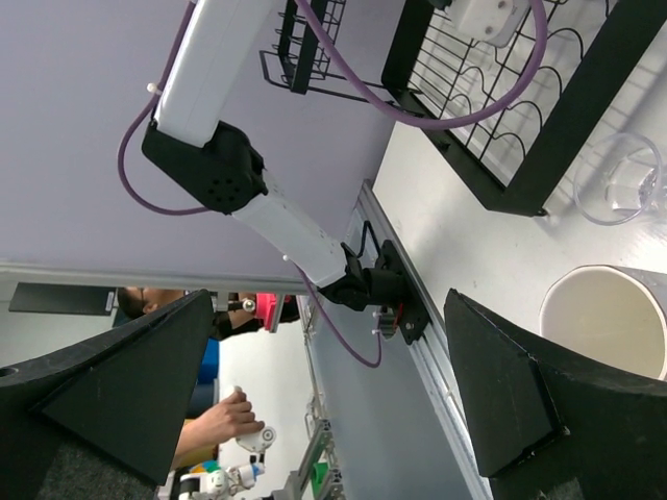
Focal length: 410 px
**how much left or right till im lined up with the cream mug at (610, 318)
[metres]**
Right 0.183 m.

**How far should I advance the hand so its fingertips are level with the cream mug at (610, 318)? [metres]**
0.057 m.

